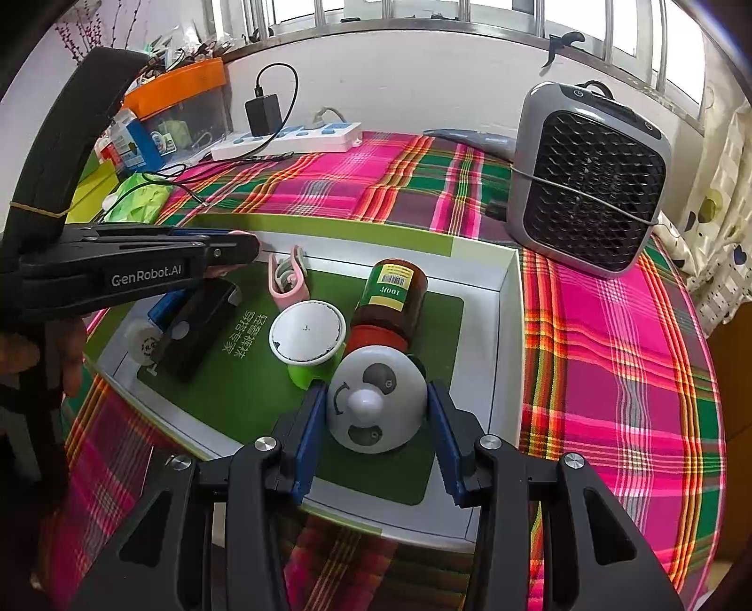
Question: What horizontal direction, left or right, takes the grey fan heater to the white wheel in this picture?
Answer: left

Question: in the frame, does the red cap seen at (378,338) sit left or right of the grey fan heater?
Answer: left

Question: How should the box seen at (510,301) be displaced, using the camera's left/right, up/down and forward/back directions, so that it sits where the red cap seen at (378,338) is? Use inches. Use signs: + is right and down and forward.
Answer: -2.7, +0.7, -0.6

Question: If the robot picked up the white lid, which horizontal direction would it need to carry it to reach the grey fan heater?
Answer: right

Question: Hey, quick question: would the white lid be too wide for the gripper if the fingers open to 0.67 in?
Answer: yes

